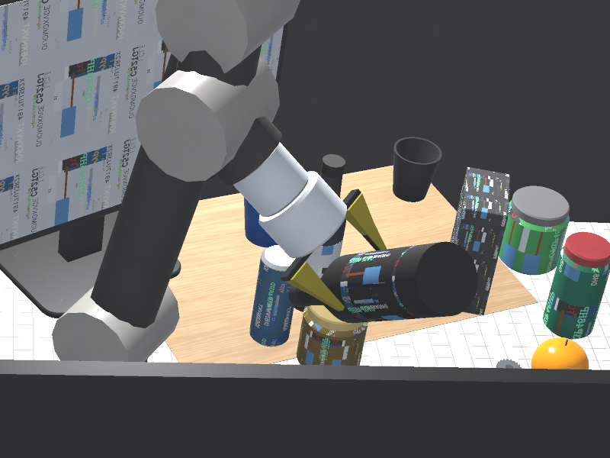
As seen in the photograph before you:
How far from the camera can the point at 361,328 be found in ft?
7.593

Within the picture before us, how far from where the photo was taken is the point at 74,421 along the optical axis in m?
1.677

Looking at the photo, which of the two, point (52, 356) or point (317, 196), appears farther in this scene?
point (52, 356)

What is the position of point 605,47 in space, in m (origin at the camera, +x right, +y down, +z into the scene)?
(0.486, -0.293, 2.922)

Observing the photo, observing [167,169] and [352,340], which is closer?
[167,169]

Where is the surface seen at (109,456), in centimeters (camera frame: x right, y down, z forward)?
(-18.5, 21.5, 170.9)

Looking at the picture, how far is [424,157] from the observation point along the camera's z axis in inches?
106.82

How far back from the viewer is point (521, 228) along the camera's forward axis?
8.357 feet

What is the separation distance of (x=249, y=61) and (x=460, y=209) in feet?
2.258

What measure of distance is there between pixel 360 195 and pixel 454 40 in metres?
0.973

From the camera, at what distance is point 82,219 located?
241.2cm

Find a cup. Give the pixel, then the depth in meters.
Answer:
[414, 168], 2.654 meters

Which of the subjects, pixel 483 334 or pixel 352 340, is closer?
pixel 352 340

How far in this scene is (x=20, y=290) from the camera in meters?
2.403

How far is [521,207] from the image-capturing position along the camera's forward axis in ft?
8.353

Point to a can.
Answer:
(271,300)

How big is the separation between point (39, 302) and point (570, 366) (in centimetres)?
70.0

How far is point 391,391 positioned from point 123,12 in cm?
75.7

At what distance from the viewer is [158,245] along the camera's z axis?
2.033m
